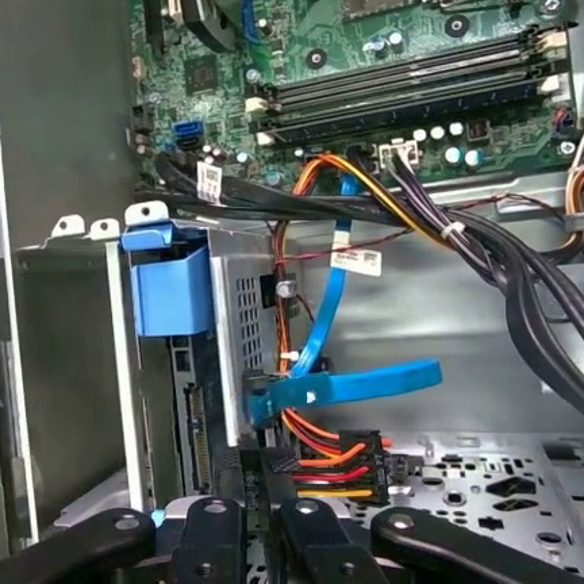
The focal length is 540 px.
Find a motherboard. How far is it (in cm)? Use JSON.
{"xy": [284, 49], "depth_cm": 31.7}
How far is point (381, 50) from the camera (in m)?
0.292
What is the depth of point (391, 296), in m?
0.315
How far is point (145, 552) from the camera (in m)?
0.103
